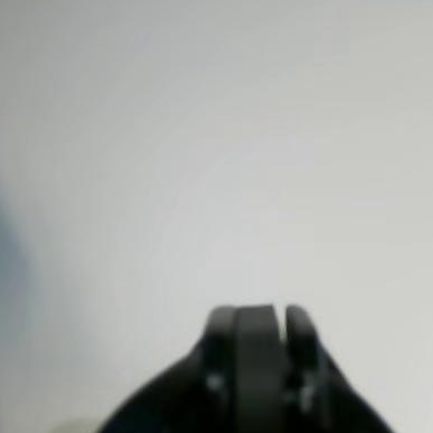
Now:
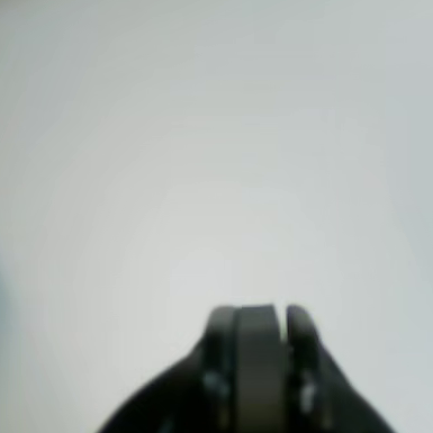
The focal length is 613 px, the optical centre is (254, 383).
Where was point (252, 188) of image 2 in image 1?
[389, 104]
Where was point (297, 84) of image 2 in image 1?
out of view
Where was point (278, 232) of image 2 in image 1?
[411, 153]
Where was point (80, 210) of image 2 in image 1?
[207, 99]
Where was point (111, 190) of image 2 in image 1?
[242, 84]
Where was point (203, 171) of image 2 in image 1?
[339, 79]
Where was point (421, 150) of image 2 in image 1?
out of view
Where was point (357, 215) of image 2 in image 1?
out of view
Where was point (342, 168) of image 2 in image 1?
out of view
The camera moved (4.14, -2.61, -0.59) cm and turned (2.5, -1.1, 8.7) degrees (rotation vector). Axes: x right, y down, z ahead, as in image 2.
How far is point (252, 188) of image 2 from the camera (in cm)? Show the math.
Match in image 1: (389, 104)
Lens distortion: small
Corrected for the turn = (389, 104) rotated by (-2.5, 1.1, -8.7) degrees = (357, 117)
Disparity in x = 357 - 252 = 105 px
Pixels from centre = 357 - 254 = 103 px
Depth = (focal length × move right - pixels from centre × move ahead) / disparity = (613 × 4.14 - 103 × (-0.59)) / 105 = (2537.82 - (-60.77)) / 105 = 2598.59 / 105 = 24.7 cm
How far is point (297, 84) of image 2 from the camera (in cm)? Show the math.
Match in image 1: out of view, so can't triangulate
Depth ≈ 25.6 cm
